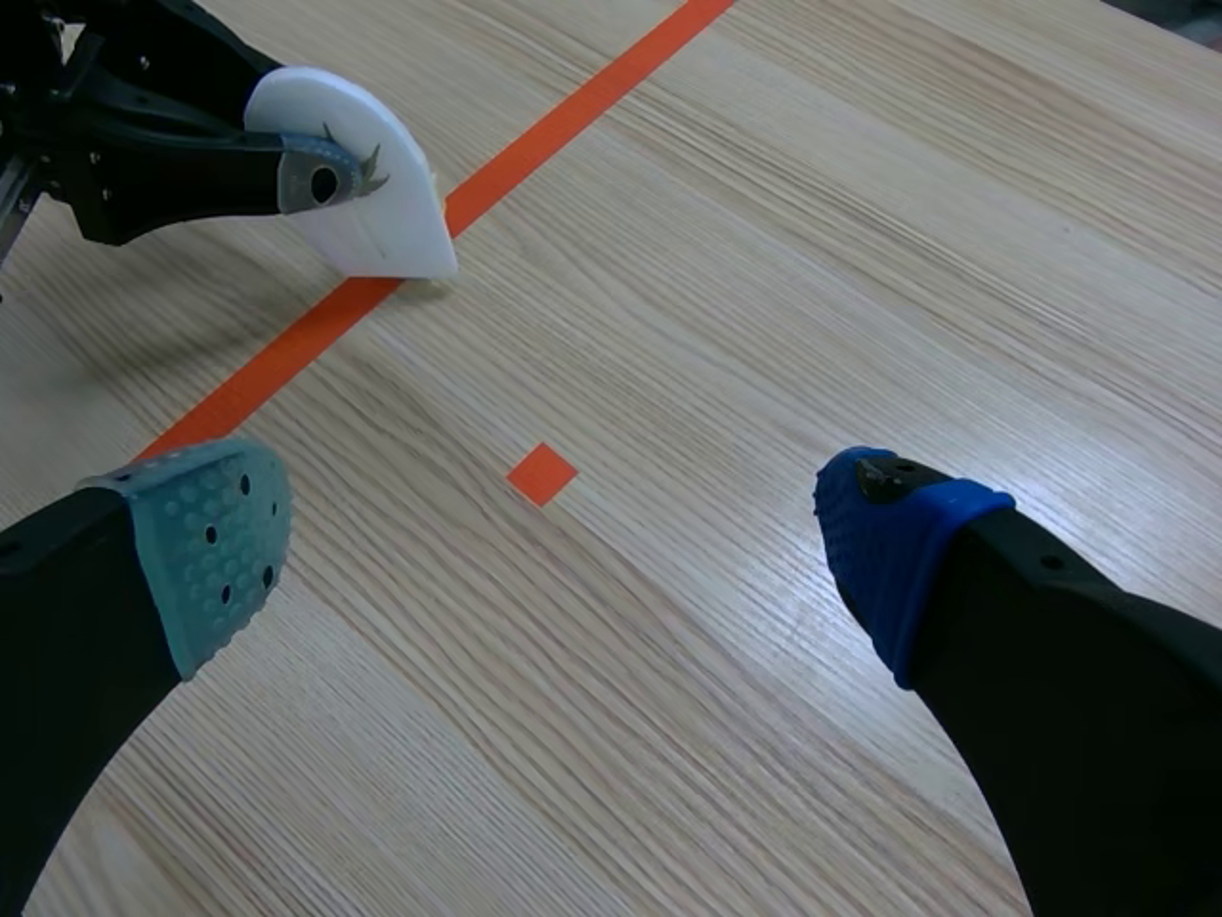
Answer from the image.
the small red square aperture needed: 2.1 centimeters
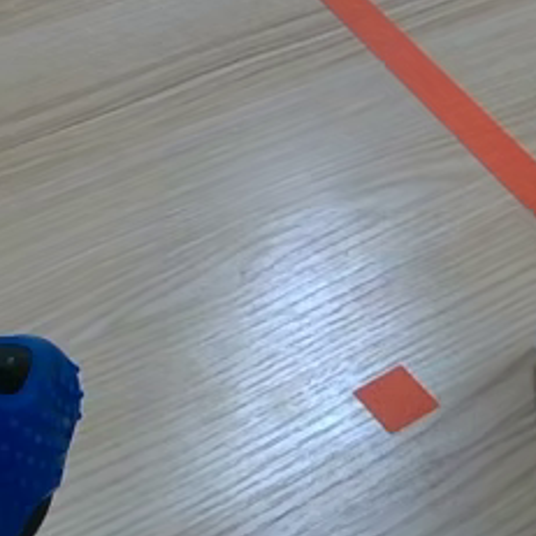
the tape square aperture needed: 1.8 centimeters
